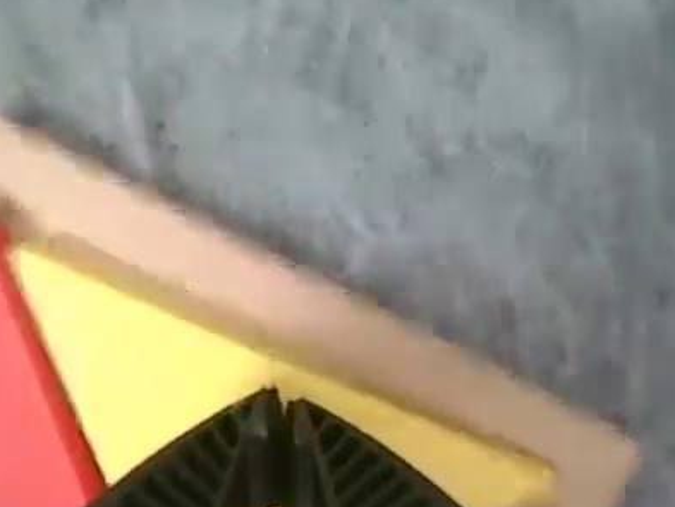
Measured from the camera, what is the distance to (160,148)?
129 mm

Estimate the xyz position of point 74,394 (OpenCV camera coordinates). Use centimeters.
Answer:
(-4.3, 2.3, 12.5)

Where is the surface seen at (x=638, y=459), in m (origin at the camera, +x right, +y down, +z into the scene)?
(0.053, 0.037, 0.139)

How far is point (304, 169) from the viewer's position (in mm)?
130

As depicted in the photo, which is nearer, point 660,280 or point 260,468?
point 260,468

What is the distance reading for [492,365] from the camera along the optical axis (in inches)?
5.34

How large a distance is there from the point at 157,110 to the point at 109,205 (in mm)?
18

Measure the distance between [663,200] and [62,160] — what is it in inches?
3.88

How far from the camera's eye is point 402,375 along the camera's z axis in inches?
4.98

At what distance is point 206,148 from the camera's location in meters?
0.129

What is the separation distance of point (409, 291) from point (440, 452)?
27mm

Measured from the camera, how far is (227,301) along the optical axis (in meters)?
0.125

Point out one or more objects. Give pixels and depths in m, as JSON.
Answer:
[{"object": "yellow triangle", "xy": [143, 370], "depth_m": 0.125}]

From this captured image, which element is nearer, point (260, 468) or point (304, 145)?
point (260, 468)

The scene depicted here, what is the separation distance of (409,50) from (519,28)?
1.8cm

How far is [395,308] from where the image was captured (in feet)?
0.438

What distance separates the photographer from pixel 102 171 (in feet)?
0.421
